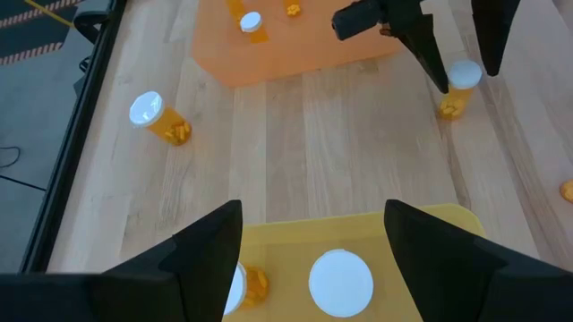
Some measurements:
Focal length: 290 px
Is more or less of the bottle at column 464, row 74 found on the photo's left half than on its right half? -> less
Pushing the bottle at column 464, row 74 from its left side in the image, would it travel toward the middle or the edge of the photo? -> the edge
